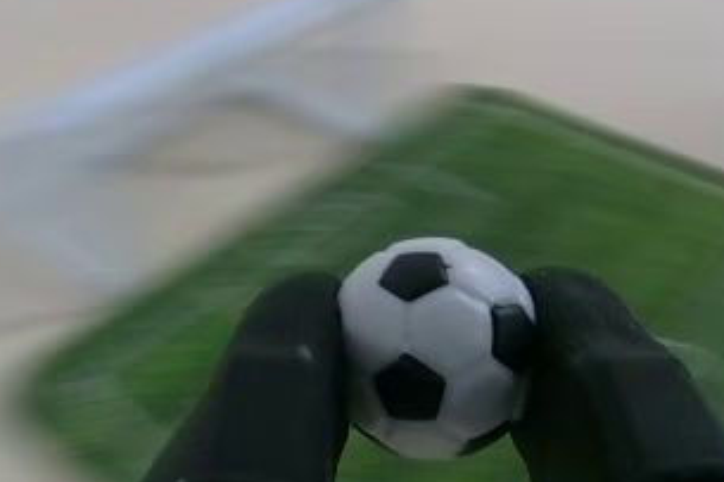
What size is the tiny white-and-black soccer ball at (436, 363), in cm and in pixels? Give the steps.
Real span: about 2.2 cm
Edges: (436, 238), (436, 459)
Span in the image = 459 - 238 = 221 px
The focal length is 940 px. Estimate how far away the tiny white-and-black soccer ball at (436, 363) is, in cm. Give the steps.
Depth = focal length * real span / span in the image = 940 * 2.2 / 221 = 9.4 cm
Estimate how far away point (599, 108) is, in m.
0.330
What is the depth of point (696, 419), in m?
0.071
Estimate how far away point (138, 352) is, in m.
0.237
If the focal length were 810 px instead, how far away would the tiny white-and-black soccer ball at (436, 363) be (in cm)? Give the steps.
Depth = focal length * real span / span in the image = 810 * 2.2 / 221 = 8.1 cm
